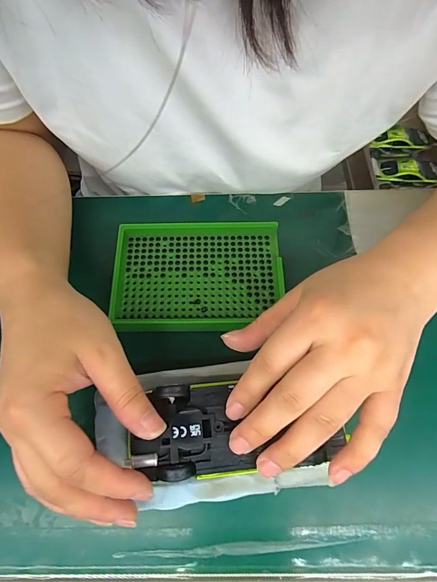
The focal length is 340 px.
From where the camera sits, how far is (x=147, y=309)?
27.5 centimetres

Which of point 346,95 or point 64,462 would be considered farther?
point 346,95

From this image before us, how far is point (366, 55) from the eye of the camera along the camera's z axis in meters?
0.220

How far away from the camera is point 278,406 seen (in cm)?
17.8

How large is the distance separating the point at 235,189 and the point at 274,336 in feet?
0.584

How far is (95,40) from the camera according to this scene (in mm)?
205

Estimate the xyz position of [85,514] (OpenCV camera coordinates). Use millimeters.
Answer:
(-70, 118, 179)

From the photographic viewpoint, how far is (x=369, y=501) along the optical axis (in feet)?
0.782

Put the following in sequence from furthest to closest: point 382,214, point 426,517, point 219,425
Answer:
point 382,214, point 426,517, point 219,425

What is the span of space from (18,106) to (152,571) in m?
0.348

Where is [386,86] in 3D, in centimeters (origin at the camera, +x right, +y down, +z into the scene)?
(11.8, -14.5, 24.1)

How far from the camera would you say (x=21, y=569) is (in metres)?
0.217

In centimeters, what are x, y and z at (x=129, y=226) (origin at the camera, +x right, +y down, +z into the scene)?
(-7.8, -5.7, 29.5)

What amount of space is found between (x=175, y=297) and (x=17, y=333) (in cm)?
12.3

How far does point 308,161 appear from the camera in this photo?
282 millimetres

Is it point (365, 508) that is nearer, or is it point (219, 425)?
point (219, 425)

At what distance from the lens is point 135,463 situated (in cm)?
19.5

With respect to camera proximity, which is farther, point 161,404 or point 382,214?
point 382,214

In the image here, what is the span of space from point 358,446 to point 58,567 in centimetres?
20.3

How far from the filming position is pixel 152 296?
0.279 meters

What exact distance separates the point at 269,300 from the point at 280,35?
178mm

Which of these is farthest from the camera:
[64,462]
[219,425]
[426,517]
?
[426,517]

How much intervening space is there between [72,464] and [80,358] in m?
0.051
